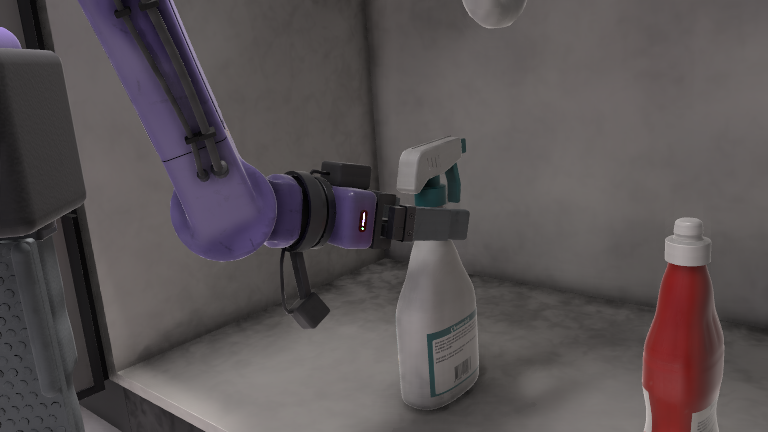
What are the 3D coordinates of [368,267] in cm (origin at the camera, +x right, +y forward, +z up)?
(-2.7, 112.7, -9.1)

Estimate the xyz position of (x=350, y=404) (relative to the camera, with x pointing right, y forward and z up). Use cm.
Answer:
(-3.6, 67.9, -20.1)

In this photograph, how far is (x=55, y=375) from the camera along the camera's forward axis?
195 millimetres

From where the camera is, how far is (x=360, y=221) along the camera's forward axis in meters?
0.53

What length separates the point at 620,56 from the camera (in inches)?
32.12

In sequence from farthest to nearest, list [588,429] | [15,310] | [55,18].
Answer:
[55,18] > [588,429] > [15,310]

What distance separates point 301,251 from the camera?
0.54 meters

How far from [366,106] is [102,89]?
0.46 m

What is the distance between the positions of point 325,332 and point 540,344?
28.4cm

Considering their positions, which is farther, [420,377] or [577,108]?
[577,108]

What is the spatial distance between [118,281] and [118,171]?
13.5cm

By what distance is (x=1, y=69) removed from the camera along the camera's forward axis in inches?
4.61

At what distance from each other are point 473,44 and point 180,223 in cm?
61.2

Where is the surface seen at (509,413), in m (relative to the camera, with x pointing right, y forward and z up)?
(0.126, 0.639, -0.198)

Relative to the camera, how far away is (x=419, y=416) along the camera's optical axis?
0.65m

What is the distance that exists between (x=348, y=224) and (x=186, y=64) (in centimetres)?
18.4

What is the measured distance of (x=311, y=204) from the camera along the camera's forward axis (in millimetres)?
519

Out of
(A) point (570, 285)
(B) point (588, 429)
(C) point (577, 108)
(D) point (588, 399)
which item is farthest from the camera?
(A) point (570, 285)

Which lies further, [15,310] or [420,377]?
[420,377]

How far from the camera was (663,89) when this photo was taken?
31.15 inches

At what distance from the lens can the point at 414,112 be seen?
105.1cm

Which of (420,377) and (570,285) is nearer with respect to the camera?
(420,377)

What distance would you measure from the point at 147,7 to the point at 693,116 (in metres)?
0.65
